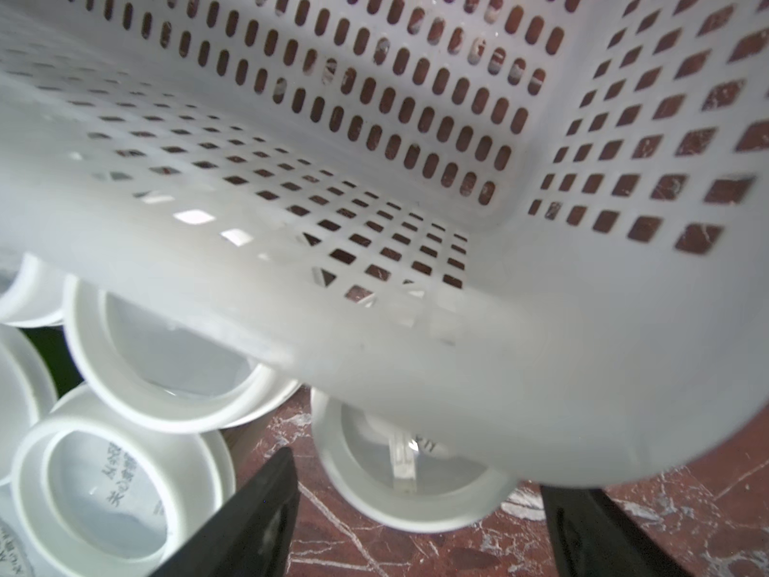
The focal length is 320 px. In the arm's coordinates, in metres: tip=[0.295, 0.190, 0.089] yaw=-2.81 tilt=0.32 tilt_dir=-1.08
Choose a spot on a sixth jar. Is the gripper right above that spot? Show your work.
Sixth jar: at (403, 475)
Spot straight below the gripper: (420, 449)
Offset right in the image: about -0.005 m
Offset up in the image: about -0.008 m
Image right, in the arm's axes = (cos(yaw), sin(yaw)) = (cos(-2.81), sin(-2.81)) = (-0.946, -0.326)
Image up, in the arm's axes = (-sin(yaw), cos(yaw)) = (0.326, -0.946)
Move = offset right * image right + offset up * image up = -0.005 * (-0.946, -0.326) + (-0.008) * (0.326, -0.946) = (0.002, 0.009) m
New position = tip + move = (0.295, 0.190) + (0.002, 0.009) = (0.297, 0.199) m
Length of the move = sqrt(0.002^2 + 0.009^2) = 0.009 m
Lined up (within 0.02 m)? 0.009 < 0.02, so yes
